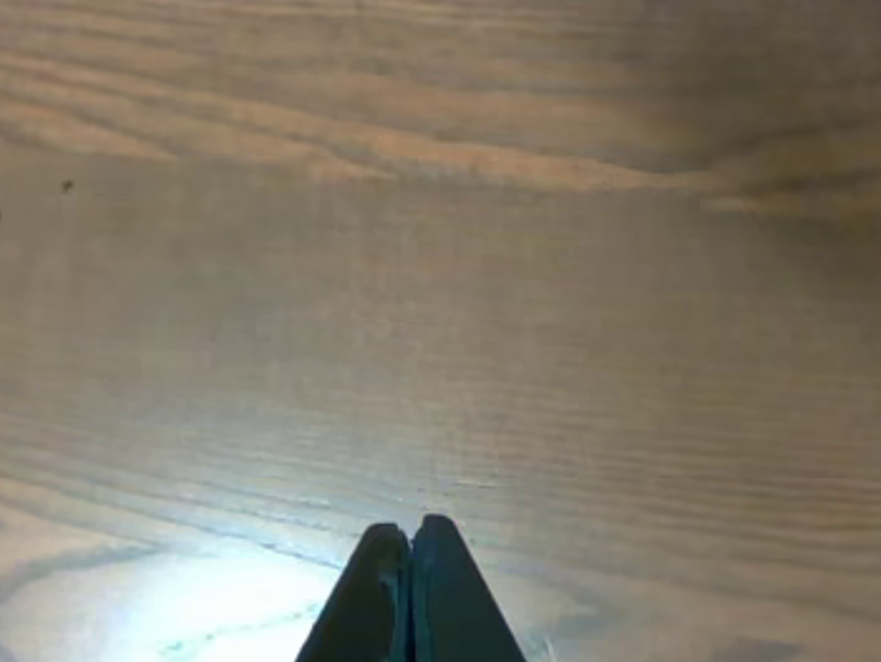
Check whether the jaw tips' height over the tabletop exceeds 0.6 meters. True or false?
false
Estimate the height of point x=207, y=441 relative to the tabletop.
roughly 0.000 meters
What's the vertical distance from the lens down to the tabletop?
roughly 0.364 meters
